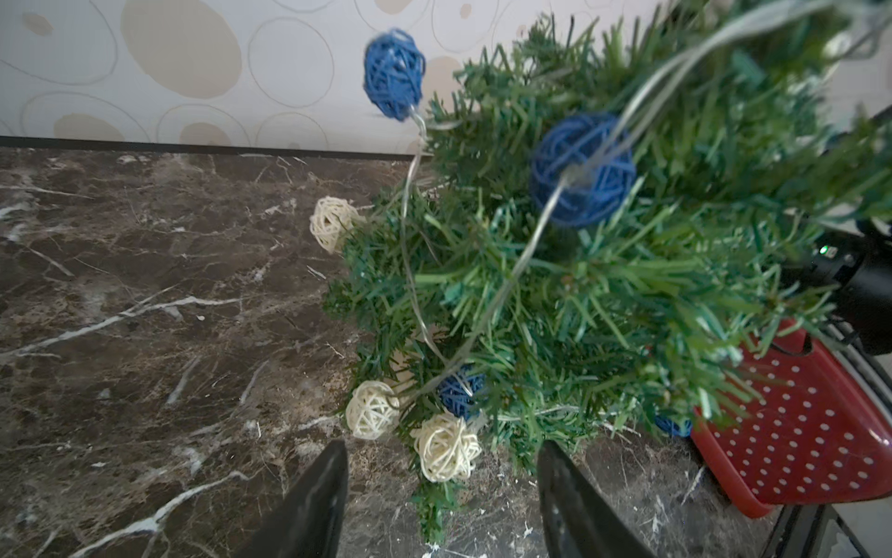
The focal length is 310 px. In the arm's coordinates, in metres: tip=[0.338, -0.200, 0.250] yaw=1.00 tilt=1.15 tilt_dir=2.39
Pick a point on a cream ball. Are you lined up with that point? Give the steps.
Cream ball: pixel (446, 451)
Going straight down, the gripper lands at: (342, 503)
Error right in the picture ≈ 0.024 m
Error up in the picture ≈ 0.011 m
Picture right, in the arm's axes = (cos(yaw), sin(yaw)) = (cos(1.00), sin(1.00)) = (0.540, 0.841)
Picture up, in the arm's axes = (-sin(yaw), cos(yaw)) = (-0.841, 0.540)
Move = error right × picture right + error up × picture up = 0.024 × (0.540, 0.841) + 0.011 × (-0.841, 0.540) = (0.004, 0.026) m
Goal = tip + move = (0.338, -0.200) + (0.004, 0.026) = (0.342, -0.174) m
Distance to move = √(0.004² + 0.026²) = 0.026 m
Lined up (within 0.02 m)? 0.026 ≥ 0.02, so no
